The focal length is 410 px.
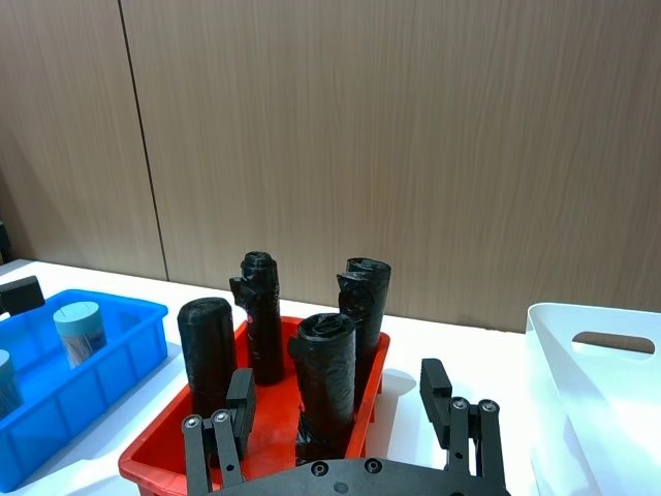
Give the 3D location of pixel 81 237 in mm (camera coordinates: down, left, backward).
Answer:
(-22, 486, -793)

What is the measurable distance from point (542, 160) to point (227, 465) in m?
0.510

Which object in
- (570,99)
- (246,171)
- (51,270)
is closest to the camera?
(570,99)

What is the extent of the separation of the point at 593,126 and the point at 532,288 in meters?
0.219

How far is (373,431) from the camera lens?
42.7cm

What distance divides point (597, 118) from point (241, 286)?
45.0 cm

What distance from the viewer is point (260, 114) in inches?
23.49

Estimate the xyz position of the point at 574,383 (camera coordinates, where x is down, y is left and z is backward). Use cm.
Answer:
(15.3, -27.7, -45.4)

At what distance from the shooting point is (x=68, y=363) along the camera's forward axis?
1.744 feet

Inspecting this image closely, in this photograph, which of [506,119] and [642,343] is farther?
[642,343]

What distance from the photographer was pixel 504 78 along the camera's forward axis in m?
0.482

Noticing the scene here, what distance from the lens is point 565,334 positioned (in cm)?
44.1

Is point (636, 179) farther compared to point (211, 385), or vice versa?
point (636, 179)

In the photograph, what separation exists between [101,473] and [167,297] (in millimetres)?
360

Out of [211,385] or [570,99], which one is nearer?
[211,385]

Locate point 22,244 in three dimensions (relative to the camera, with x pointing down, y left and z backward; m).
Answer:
(-0.009, 0.647, -0.851)

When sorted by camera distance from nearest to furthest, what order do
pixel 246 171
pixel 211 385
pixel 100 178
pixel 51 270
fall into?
pixel 211 385 < pixel 246 171 < pixel 100 178 < pixel 51 270

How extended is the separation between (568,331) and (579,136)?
8.99 inches

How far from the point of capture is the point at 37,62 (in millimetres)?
679

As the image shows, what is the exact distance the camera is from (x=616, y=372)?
43.8 cm

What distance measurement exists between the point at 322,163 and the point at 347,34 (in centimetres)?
17.2

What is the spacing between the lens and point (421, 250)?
0.591m

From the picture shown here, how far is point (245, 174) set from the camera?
2.093 feet
